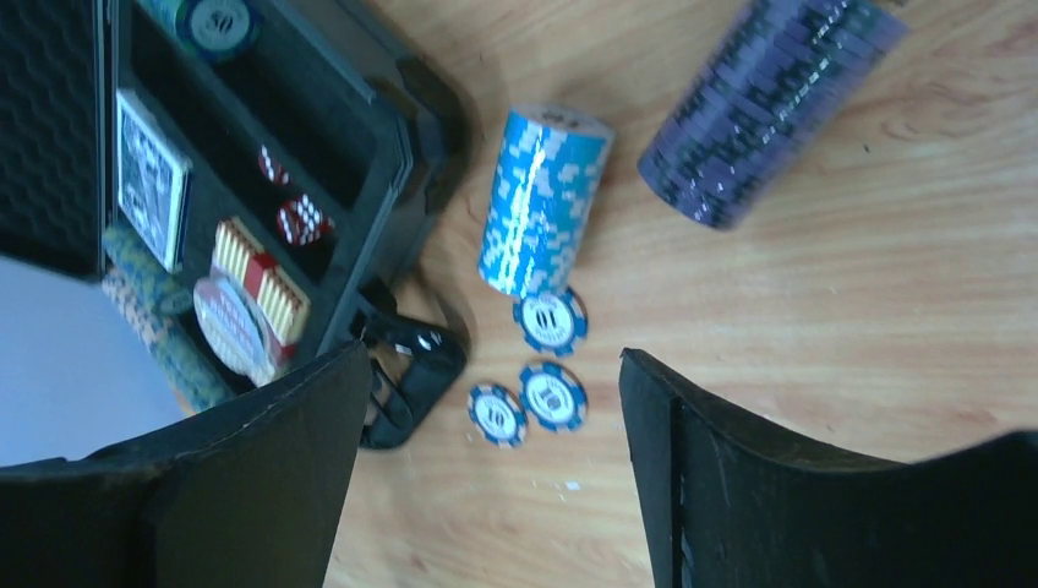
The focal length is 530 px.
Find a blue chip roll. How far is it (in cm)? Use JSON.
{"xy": [556, 143], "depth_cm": 17.8}
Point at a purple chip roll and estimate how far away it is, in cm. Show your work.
Location: (733, 137)
Edge pixels: (714, 52), (813, 138)
Size in pixels = √((813 − 714)² + (138 − 52)²) = 131 px
Actual size ≈ 3.6 cm
Distance from the camera = focal length × actual size / size in pixels = 530 × 3.6 / 131 = 14.6 cm
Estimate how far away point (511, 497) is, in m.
0.32
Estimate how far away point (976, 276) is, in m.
0.16
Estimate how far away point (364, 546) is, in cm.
45.3
